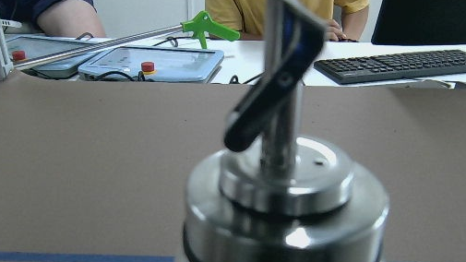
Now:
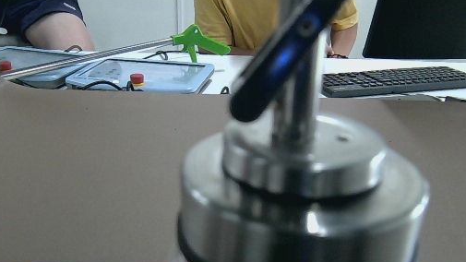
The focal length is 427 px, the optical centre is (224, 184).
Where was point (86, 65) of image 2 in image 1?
[97, 53]
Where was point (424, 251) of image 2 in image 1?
[423, 241]
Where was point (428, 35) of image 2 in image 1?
[437, 21]
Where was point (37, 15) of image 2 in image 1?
[48, 2]
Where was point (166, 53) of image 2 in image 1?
[176, 40]
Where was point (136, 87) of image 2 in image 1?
[147, 76]
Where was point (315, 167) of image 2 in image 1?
[293, 191]
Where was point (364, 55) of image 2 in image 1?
[373, 42]
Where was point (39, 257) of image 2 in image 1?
[59, 246]
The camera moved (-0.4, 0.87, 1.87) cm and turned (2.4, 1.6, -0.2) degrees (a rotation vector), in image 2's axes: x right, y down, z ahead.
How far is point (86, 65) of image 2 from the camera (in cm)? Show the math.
In image 1: (97, 53)
Lens distortion: small
Without the rotation = (97, 53) rotated by (-2.4, -1.6, 0.2) degrees = (86, 71)
Parallax in y = 71 - 65 = 6 px, too small to triangulate
Depth ≈ 103.2 cm
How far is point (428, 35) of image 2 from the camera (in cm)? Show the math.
In image 1: (437, 21)
Lens distortion: small
Without the rotation = (437, 21) rotated by (-2.4, -1.6, 0.2) degrees = (420, 44)
Parallax in y = 44 - 35 = 9 px, too small to triangulate
Depth ≈ 72.3 cm
